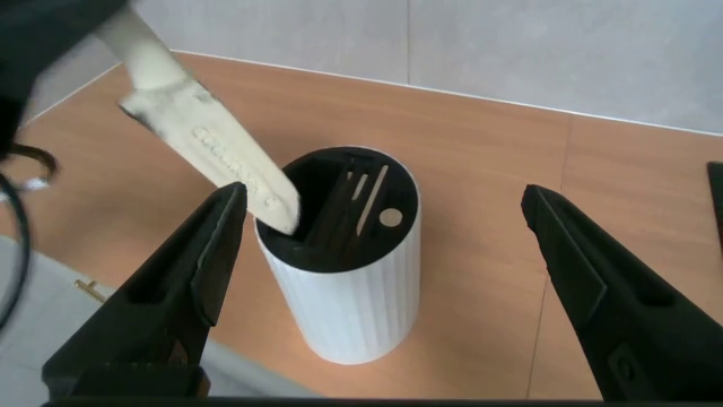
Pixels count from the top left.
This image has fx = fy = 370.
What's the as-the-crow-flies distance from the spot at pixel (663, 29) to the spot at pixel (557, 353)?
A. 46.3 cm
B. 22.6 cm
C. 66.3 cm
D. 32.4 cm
A. 46.3 cm

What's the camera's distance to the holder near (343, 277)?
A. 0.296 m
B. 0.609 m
A. 0.296 m

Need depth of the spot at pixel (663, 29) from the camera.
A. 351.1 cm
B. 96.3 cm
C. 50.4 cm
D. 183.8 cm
C. 50.4 cm

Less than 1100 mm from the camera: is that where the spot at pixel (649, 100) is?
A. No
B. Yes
B. Yes

